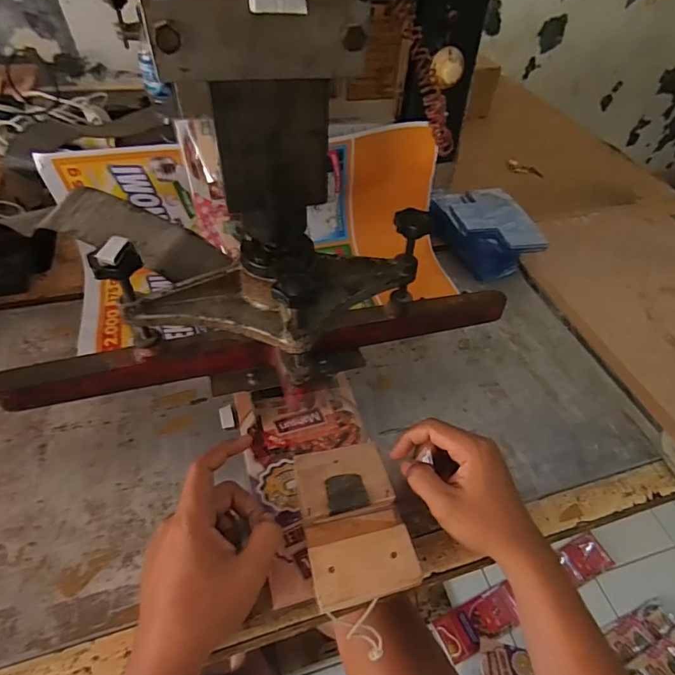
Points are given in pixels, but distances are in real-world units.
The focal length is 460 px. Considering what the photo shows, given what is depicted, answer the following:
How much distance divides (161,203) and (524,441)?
52.2cm

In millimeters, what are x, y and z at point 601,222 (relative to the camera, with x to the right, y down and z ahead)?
(451, -194, 770)

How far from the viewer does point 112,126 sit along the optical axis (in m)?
0.815

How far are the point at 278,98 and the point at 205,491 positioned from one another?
267mm

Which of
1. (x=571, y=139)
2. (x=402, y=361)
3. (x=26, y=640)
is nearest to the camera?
(x=26, y=640)

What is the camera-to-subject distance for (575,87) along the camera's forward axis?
189.0 centimetres

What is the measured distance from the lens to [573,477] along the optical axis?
42.9 cm

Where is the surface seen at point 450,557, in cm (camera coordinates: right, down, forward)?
(9.9, 19.2, 38.2)

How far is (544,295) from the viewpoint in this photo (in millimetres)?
642

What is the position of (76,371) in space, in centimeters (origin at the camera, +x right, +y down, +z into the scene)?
(-22.1, 3.1, 40.7)

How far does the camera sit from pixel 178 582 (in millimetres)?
306

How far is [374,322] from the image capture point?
0.465m

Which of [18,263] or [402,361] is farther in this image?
[18,263]

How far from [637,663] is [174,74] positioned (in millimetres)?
1458

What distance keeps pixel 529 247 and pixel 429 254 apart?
143mm

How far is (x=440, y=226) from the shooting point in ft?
2.302

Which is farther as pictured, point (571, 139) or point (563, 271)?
point (571, 139)

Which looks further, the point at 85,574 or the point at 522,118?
the point at 522,118

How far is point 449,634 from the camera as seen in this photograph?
1087 millimetres

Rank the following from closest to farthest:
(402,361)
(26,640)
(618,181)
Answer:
(26,640) → (402,361) → (618,181)

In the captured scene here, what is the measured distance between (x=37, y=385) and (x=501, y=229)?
59.4 centimetres

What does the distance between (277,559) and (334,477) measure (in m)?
0.081

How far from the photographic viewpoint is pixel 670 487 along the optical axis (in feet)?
1.418
